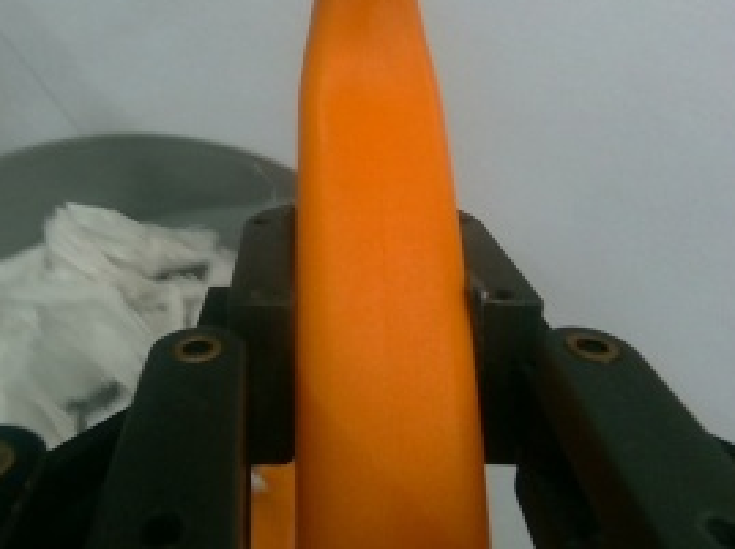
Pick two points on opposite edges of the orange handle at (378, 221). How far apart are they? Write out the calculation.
Actual span ≈ 2.3 cm
Endpoints: (299, 221), (457, 221)
Span in the image = 457 - 299 = 158 px
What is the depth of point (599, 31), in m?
0.271
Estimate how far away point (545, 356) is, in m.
0.071
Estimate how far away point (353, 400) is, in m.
0.073
